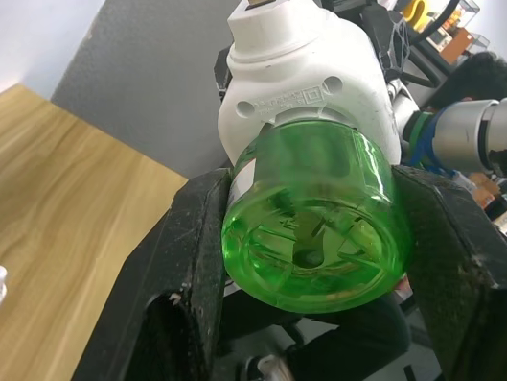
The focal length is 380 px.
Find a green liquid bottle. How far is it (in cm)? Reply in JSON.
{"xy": [316, 237], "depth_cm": 8.3}
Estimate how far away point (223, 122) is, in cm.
11.3
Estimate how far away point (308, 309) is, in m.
0.088
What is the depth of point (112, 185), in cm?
48.3
